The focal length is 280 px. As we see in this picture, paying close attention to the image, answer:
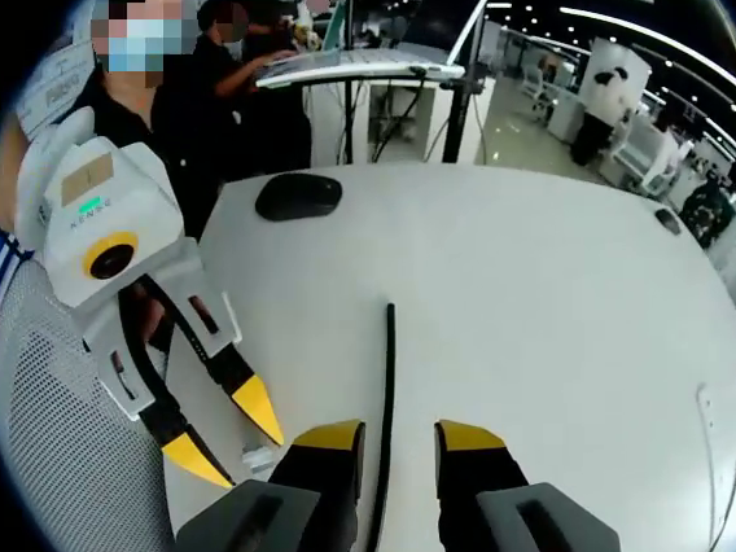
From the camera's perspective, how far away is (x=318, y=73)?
26.1 centimetres

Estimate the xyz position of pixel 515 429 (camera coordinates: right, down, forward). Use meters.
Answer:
(0.105, 0.111, 0.155)

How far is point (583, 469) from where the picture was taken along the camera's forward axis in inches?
4.82

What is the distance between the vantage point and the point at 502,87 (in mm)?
3768

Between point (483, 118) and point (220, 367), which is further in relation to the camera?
point (483, 118)

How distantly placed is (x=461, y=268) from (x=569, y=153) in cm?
369.4

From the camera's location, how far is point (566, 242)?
0.938 ft

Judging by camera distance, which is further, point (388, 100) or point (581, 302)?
point (388, 100)

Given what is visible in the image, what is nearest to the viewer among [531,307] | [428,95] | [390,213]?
[531,307]

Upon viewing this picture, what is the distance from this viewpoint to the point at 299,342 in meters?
0.202

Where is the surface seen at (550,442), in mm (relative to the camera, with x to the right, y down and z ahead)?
(135, 125, 144)

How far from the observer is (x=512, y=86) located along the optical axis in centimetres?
347.2

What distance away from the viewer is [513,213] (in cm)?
31.6

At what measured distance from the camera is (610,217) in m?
0.345

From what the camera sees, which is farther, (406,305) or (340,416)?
(406,305)

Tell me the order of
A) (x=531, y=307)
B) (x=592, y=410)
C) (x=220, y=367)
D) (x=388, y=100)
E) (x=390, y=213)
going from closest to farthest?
(x=220, y=367) < (x=592, y=410) < (x=531, y=307) < (x=390, y=213) < (x=388, y=100)

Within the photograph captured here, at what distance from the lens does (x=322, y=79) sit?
0.271m

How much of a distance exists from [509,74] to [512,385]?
553.5cm

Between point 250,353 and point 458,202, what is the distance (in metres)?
0.283

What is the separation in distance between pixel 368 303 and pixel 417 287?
4.6 cm

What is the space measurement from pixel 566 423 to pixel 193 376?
30.3cm

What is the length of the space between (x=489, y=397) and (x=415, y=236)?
0.171 meters

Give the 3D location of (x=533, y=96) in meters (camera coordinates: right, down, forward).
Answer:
(2.503, -2.896, 3.042)
